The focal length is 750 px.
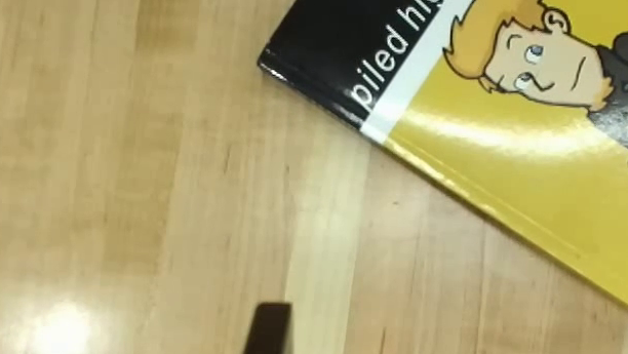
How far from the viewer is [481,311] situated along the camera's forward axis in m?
0.289

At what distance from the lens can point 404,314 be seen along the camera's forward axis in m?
0.295

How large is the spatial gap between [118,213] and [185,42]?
0.079 meters

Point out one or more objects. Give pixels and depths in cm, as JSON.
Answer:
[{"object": "yellow-and-black paperback book", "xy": [599, 78], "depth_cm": 28.4}, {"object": "pale wooden tabletop", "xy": [117, 140], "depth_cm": 33.2}]

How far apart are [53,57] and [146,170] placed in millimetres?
68

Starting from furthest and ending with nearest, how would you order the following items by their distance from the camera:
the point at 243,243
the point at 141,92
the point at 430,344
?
the point at 141,92, the point at 243,243, the point at 430,344

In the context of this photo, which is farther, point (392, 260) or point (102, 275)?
point (102, 275)

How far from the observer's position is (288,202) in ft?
1.025

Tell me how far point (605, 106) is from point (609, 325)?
0.084 meters

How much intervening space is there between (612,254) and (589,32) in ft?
0.280

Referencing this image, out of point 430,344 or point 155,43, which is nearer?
point 430,344

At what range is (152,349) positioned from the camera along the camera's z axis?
311 millimetres

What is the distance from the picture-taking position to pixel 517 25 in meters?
0.293

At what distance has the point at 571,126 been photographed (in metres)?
0.283

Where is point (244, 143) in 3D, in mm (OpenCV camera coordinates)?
(-29, -14, 321)

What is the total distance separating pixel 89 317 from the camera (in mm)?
319

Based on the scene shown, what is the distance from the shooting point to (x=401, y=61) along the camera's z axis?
299mm

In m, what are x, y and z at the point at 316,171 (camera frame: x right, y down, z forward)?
(0.001, -0.002, 0.313)
